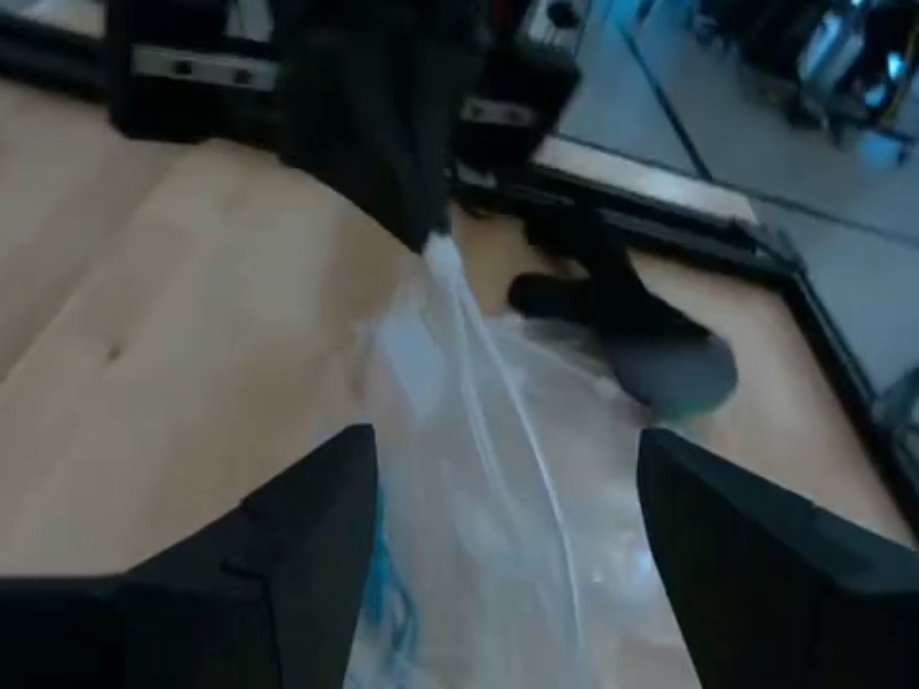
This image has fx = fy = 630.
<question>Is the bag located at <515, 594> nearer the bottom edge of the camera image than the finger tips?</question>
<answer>Yes.</answer>
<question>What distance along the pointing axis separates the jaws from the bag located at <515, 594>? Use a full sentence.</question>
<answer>In the gripper's forward direction, the gap from the tips to the bag located at <515, 594> measures 13.2 centimetres.</answer>
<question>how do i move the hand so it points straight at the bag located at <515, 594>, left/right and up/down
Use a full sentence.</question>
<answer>In the wrist camera view, aligning the jaws with the bag located at <515, 594> takes a move of 2.3 centimetres right and 15.0 centimetres down.</answer>
